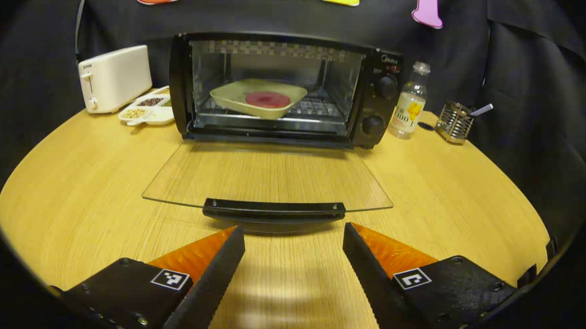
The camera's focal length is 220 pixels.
distant one of the point at (x=223, y=109), the point at (x=399, y=8) ... The point at (x=399, y=8).
the point at (x=145, y=118) camera distance ... 33.7cm.
the point at (x=154, y=109) → the point at (x=223, y=109) length ... 19.6cm.
the point at (x=154, y=109) camera distance ... 37.3cm.
distance camera to the point at (x=398, y=258) ... 9.6cm.
est. distance the point at (x=145, y=118) to the point at (x=135, y=33) ... 45.2cm.
depth of the point at (x=444, y=117) ... 44.0cm.
